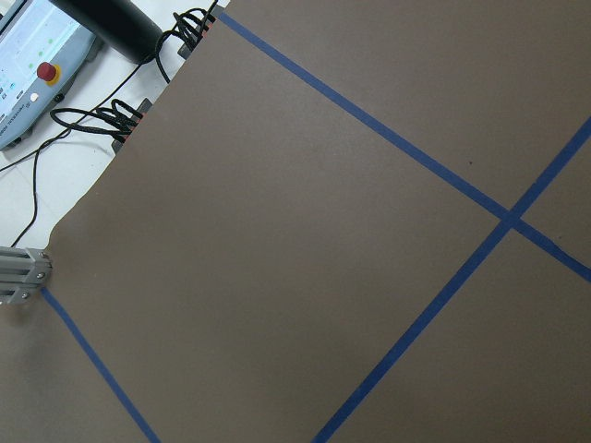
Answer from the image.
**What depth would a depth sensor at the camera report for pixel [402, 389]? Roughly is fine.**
About 374 mm.

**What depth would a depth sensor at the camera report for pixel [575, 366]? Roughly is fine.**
About 333 mm.

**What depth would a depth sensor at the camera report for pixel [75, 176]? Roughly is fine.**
About 696 mm.

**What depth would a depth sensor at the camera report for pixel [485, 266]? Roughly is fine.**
About 368 mm.

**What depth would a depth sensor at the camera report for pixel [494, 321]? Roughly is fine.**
About 358 mm.

